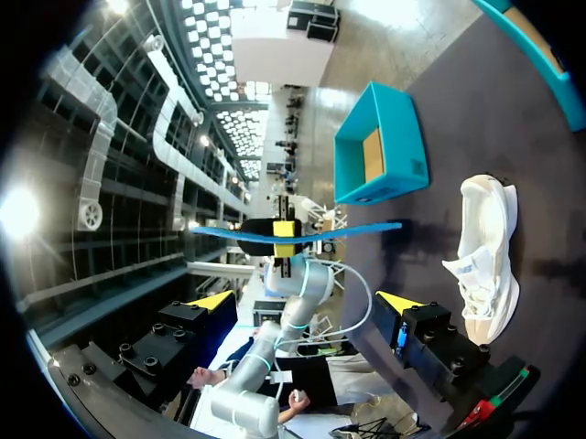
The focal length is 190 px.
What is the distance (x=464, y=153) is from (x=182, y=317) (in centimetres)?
48.8

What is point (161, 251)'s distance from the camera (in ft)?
17.02

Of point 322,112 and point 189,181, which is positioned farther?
point 189,181

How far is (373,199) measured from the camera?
63.1cm

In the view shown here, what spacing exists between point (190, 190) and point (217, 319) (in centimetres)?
811.9

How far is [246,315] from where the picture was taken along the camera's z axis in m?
5.02

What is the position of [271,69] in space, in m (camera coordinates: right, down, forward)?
(-1.066, -4.785, 4.457)

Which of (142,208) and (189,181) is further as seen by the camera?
(189,181)

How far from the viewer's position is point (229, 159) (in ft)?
26.73

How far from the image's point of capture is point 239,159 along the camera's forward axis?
8.18 meters

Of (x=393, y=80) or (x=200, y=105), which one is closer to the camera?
(x=393, y=80)

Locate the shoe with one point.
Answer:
(486, 256)

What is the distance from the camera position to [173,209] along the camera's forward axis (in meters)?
5.73

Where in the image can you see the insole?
(357, 229)

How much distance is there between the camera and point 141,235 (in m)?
4.15

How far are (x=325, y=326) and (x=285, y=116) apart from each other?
7.43 meters

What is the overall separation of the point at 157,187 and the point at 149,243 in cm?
177.3

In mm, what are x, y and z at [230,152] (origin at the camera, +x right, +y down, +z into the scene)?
(-3517, -3380, 8025)

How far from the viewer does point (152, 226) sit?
15.342 ft
